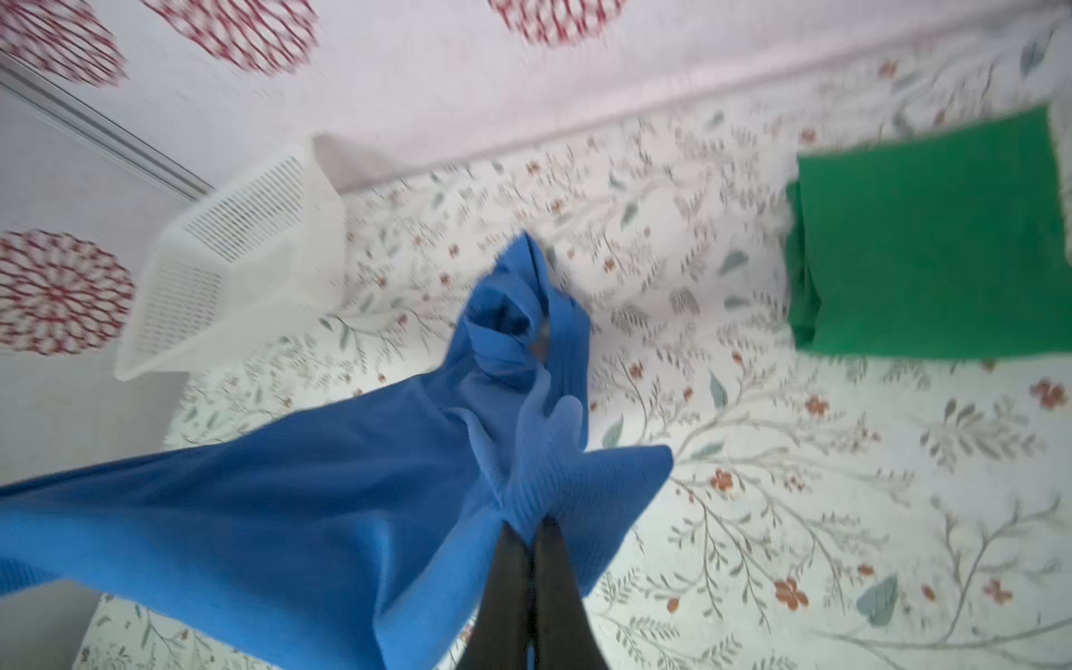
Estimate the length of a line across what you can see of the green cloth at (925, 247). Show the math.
Real span ≈ 16.1 cm
Opposite edges: (916, 140), (936, 358)
Apparent span = √((936 - 916)² + (358 - 140)²) = 219 px
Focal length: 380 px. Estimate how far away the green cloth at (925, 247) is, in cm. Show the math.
Distance from the camera = focal length · real span / apparent span = 380 · 16.1 / 219 = 27.9 cm
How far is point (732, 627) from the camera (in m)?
0.268
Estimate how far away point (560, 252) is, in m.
0.436
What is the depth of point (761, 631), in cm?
26.1
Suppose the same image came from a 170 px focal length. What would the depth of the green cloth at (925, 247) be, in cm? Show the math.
Distance from the camera = focal length · real span / apparent span = 170 · 16.1 / 219 = 12.5 cm
